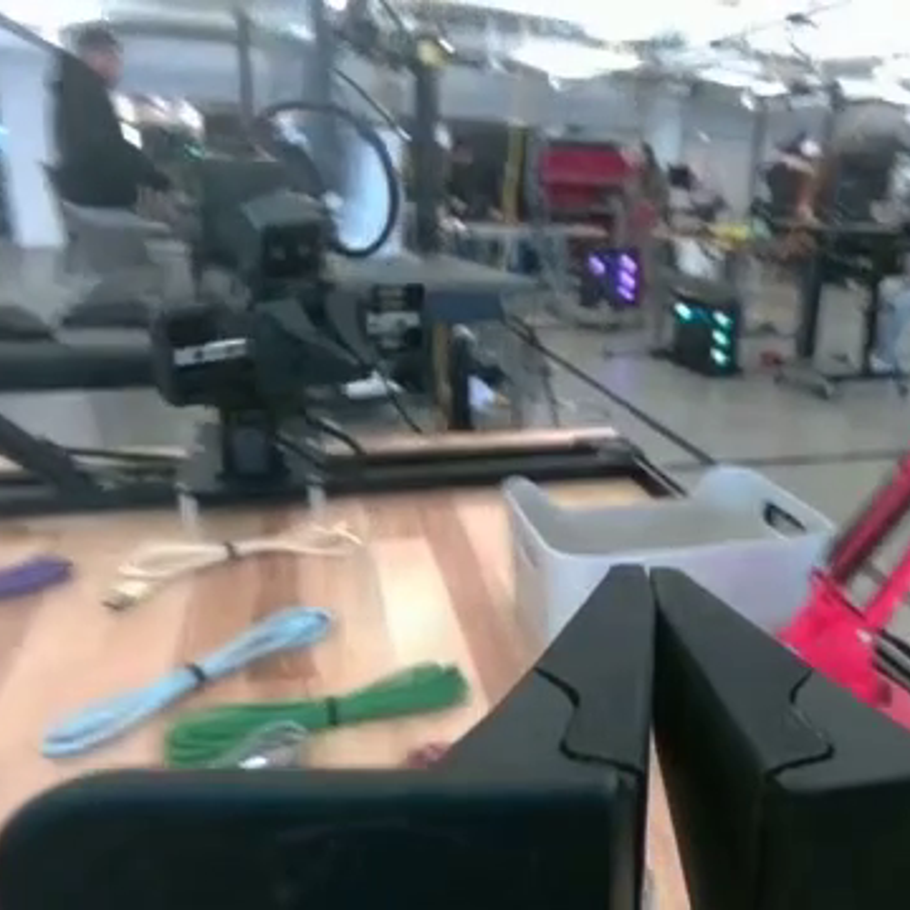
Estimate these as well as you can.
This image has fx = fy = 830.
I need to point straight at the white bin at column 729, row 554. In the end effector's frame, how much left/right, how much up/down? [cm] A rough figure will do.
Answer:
Move 8 cm to the right and 17 cm down.
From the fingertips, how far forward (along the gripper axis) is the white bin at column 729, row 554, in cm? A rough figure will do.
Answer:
Around 34 cm forward.
